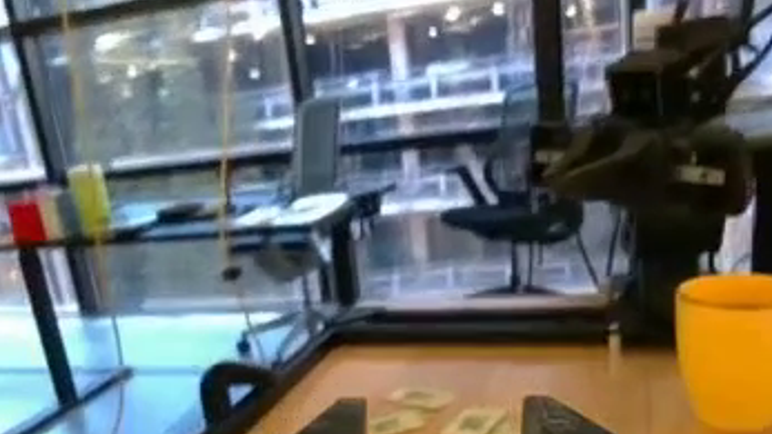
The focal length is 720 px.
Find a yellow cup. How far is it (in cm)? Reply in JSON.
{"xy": [737, 310], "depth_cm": 50.4}
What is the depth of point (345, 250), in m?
2.42
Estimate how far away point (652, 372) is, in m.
0.67
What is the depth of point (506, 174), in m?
3.20
